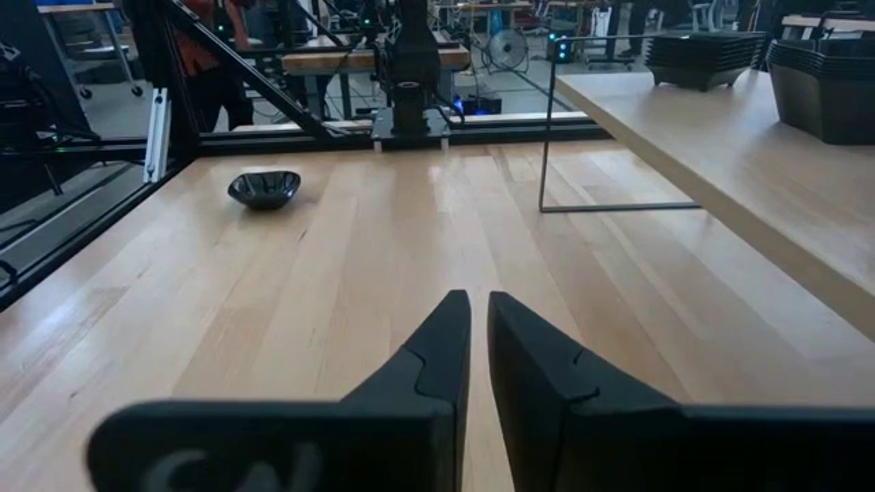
<question>Next: overall length of the glossy black teardrop-shaped mini dish.</question>
<answer>8.3 cm</answer>
<question>Looking at this photo, what's the depth of the glossy black teardrop-shaped mini dish?</question>
<answer>56.7 cm</answer>
